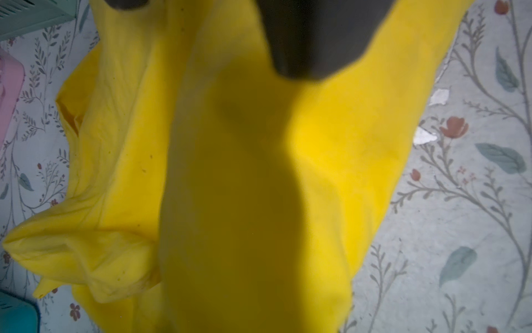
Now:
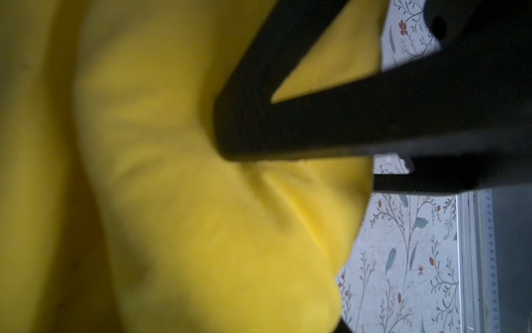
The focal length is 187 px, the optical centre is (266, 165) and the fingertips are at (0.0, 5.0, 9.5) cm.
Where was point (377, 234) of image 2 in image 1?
[410, 221]
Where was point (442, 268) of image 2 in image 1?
out of view
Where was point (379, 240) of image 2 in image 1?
[417, 230]
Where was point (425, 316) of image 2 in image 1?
out of view
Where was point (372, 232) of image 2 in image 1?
[398, 218]
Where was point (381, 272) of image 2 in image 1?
[426, 280]
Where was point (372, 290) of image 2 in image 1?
[401, 299]
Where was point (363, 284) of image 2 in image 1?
[378, 286]
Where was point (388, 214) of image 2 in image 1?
[442, 190]
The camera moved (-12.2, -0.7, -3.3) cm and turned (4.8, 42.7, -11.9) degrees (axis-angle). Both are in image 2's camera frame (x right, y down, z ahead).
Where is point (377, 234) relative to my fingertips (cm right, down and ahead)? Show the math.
Same point in image 1: (410, 221)
Lens distortion: small
Without the rotation = (410, 221) rotated by (-4.8, -42.7, 11.9) degrees = (238, 237)
Shift in x = 238 − 377 = -139 px
Pixels from centre = 238 − 266 = -28 px
Depth = (focal length × move right − pixels from centre × move ahead) ÷ shift = (187 × (-12.2) − (-28) × (-3.3)) ÷ (-139) = (-2281.4 − 92.4) ÷ (-139) = -2373.8 ÷ (-139) = 17.1 cm
Right of the camera ≈ 10.2 cm
Down from the camera ≈ 5.9 cm
Offset = (right, down, depth) − fingertips = (10.2, 5.9, 17.1) − (0.0, 5.0, 9.5) = (10.2, 0.9, 7.6) cm
Would the fingertips close on that exact spot? no
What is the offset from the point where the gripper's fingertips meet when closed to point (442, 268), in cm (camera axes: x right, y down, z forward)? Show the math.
Same point in image 1: out of view, so can't triangulate
Depth ≈ 22.3 cm
Right of the camera ≈ 21.2 cm
Down from the camera ≈ 11.5 cm
Offset = (right, down, depth) − fingertips = (21.2, 11.5, 22.3) − (0.0, 5.0, 9.5) = (21.2, 6.5, 12.8) cm
Would the fingertips close on that exact spot? no
